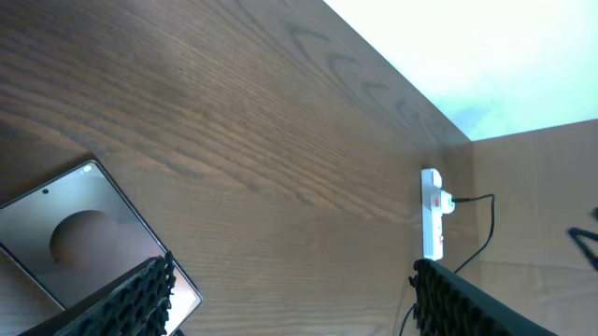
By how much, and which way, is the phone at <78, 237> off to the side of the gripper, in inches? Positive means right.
-6.6
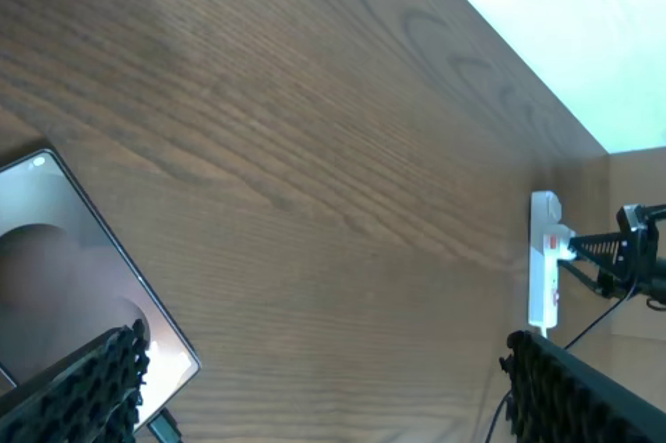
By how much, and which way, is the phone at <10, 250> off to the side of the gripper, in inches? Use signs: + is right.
-6.4
